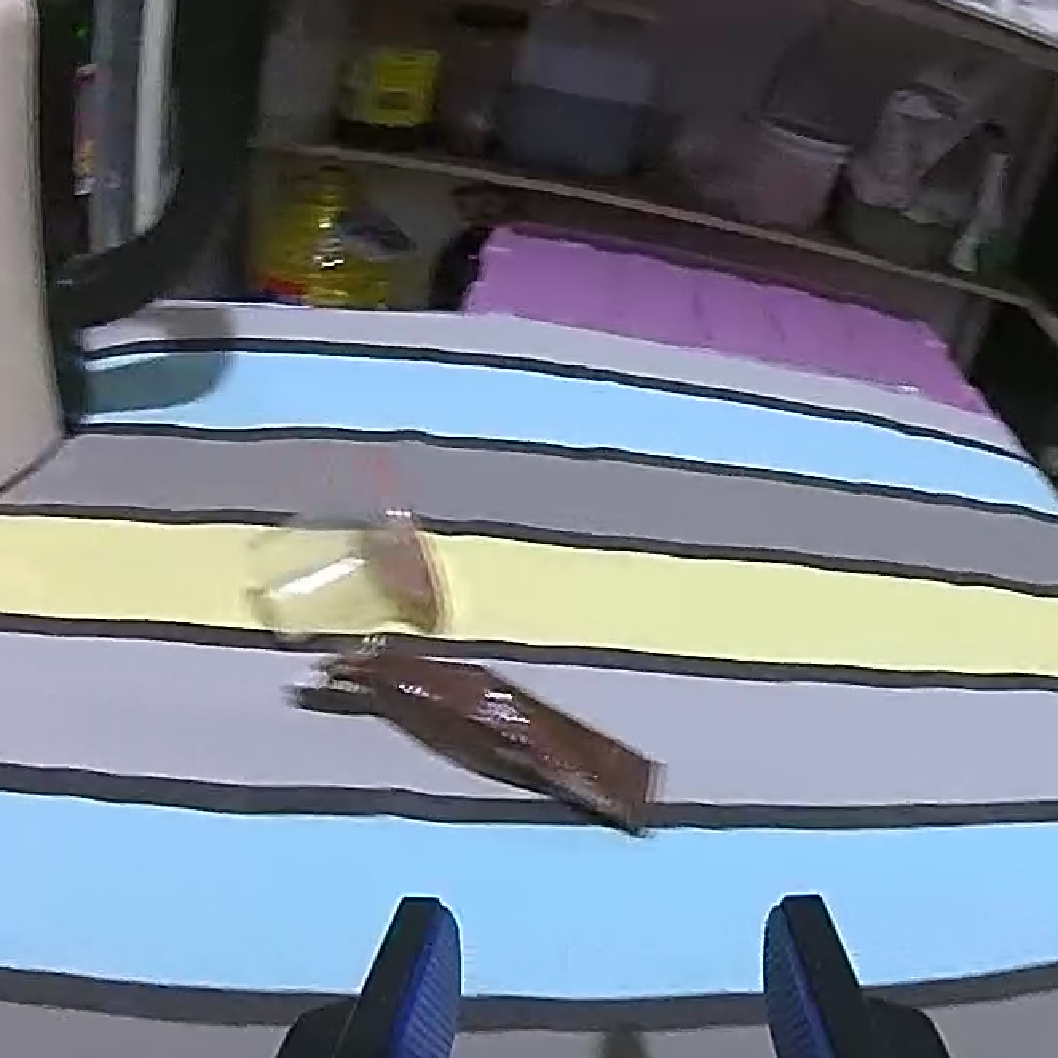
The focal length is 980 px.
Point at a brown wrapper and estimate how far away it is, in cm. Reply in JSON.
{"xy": [457, 707], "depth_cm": 21.8}
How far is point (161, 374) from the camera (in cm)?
32.0
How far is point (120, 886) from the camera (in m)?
0.179
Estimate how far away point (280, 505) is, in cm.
28.3
